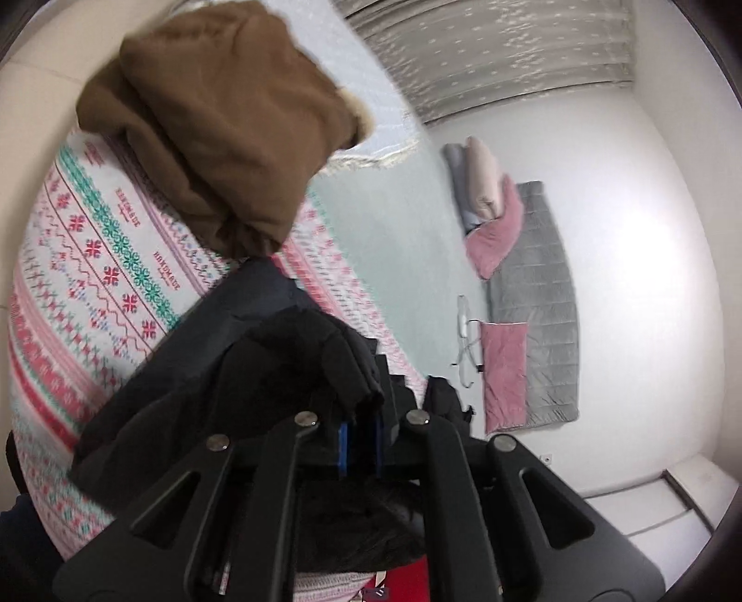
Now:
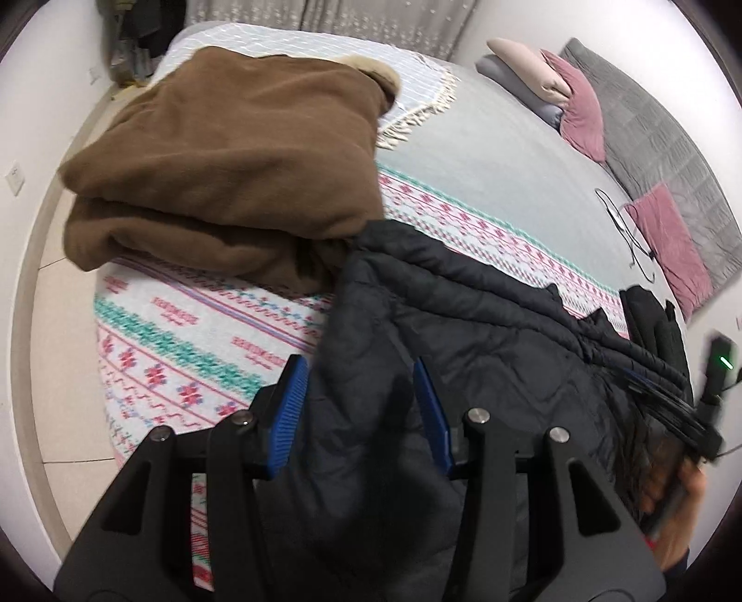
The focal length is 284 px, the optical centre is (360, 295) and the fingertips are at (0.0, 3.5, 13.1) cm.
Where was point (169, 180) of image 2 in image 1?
[191, 124]
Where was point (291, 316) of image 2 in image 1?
[196, 258]
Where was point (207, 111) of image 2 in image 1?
[241, 79]
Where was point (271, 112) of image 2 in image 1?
[275, 110]
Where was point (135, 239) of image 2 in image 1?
[139, 143]
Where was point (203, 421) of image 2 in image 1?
[111, 299]
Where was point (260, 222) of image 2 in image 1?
[222, 191]
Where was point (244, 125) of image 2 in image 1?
[255, 111]
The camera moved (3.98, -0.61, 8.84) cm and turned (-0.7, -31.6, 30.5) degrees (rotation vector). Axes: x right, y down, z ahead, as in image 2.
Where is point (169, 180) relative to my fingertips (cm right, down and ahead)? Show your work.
Same point in image 1: (191, 124)
Lens distortion: too large to triangulate
Depth ≈ 14.2 cm
Right of the camera ≈ -12.5 cm
Down from the camera ≈ -7.5 cm
Offset = (right, down, depth) − fingertips = (-12.5, -7.5, 14.2) − (0.0, 3.5, 13.1) = (-12.5, -11.0, 1.1) cm
Between the fingers? no
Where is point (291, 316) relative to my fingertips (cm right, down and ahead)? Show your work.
Same point in image 1: (196, 258)
Lens distortion: too large to triangulate
Depth ≈ 19.7 cm
Right of the camera = (x − centre x) × depth ÷ focal length = (291 − 360) × 19.7 ÷ 284 = -4.8 cm
Down from the camera = (y − centre y) × depth ÷ focal length = (316 − 295) × 19.7 ÷ 284 = 1.5 cm
Offset = (right, down, depth) − fingertips = (-4.8, 1.5, 19.7) − (0.0, 3.5, 13.1) = (-4.8, -2.0, 6.6) cm
Between the fingers? no
